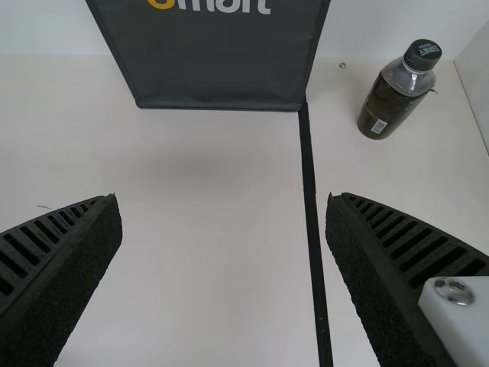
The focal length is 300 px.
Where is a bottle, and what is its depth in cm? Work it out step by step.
Location: (393, 96)
Edge pixels: (359, 129), (439, 47)
Span in pixels = sqrt((439 - 359)**2 + (129 - 47)**2) = 115 px
Real span ~ 16.7 cm
Distance = focal length * real span / span in pixels = 300 * 16.7 / 115 = 43.6 cm
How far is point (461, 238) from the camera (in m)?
0.44
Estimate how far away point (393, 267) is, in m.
0.07
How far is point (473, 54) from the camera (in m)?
0.54
